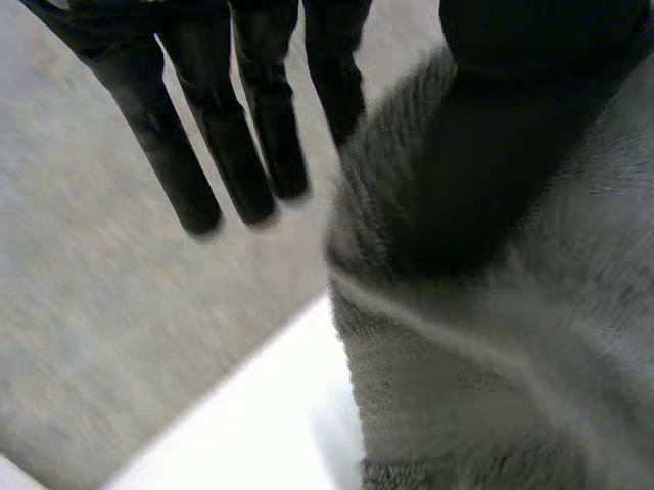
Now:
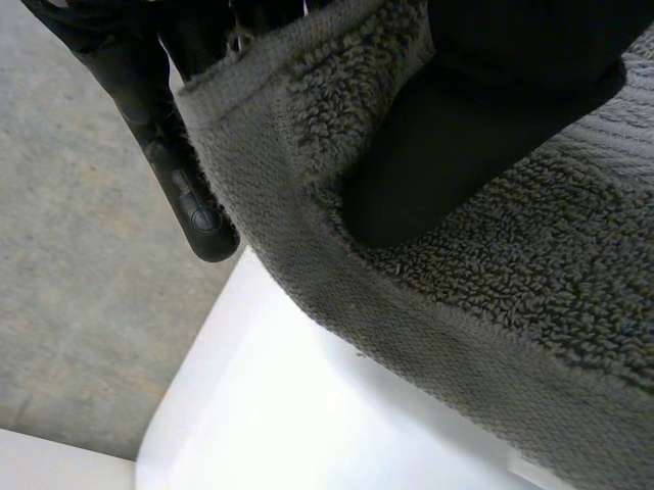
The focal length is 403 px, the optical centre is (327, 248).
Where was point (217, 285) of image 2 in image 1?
[231, 363]
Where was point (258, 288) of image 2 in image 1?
[266, 392]
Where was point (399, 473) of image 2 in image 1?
out of view
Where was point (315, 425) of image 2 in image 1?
out of view
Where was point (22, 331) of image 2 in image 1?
[38, 345]
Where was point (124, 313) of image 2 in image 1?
[134, 360]
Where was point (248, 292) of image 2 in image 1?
[256, 391]
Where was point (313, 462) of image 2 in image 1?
out of view
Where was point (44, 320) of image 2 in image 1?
[61, 341]
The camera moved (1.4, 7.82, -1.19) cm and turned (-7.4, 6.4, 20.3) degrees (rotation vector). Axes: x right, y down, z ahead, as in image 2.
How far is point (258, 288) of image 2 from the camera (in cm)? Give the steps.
Match in image 1: (266, 392)
Lens distortion: small
Corrected for the turn = (266, 392) rotated by (7.4, -6.4, -20.3) degrees = (267, 358)
Disparity in y = 358 - 288 = 70 px
Pixels from centre = 358 - 248 = 110 px
Depth = (focal length * move down - pixels from centre * move ahead) / disparity = (403 * 7.82 - 110 * (-1.19)) / 70 = (3151.46 - (-130.9)) / 70 = 3282.36 / 70 = 46.9 cm
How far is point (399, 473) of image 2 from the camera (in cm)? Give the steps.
Match in image 1: out of view, so can't triangulate
Depth ~ 21.2 cm
